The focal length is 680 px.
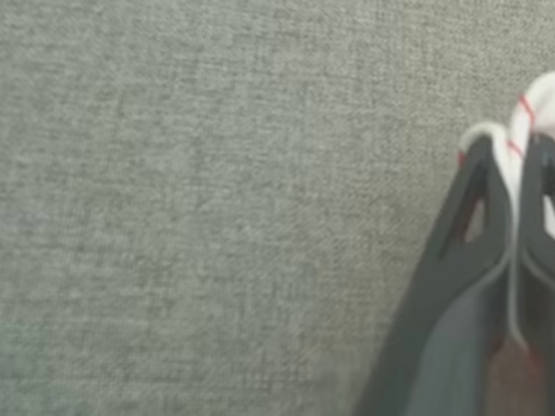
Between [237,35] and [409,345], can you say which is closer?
[409,345]

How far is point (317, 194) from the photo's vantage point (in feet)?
0.41

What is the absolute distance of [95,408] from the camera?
11.3cm

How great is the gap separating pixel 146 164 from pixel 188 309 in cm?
2.6

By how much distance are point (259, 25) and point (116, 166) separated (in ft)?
0.12

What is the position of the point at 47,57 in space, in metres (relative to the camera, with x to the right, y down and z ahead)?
(-0.039, -0.027, 0.133)

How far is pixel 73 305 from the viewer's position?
11.8 cm

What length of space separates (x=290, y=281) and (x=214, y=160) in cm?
2.5

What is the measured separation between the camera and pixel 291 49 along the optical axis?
5.35 inches

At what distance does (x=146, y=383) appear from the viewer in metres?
0.12

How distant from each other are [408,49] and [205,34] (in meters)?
0.04

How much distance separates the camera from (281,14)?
0.14 m

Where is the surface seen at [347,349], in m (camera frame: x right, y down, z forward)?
(0.012, 0.023, 0.116)

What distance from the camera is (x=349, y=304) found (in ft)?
0.39

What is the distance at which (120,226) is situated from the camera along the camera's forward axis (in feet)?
0.40

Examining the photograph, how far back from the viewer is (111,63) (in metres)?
0.13

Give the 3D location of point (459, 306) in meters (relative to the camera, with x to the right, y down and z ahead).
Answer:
(0.019, 0.011, 0.073)

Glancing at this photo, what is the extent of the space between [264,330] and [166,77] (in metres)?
0.05

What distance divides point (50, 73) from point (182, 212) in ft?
0.11
